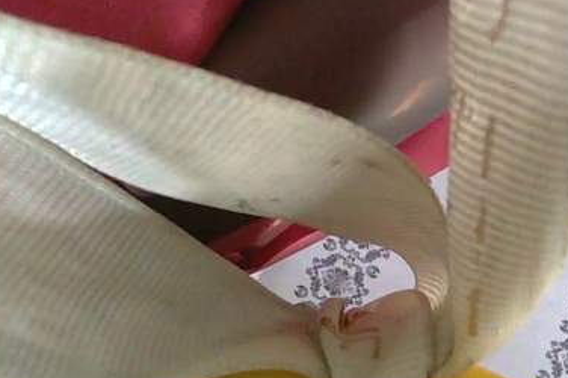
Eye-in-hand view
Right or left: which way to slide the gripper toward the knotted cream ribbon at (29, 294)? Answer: left
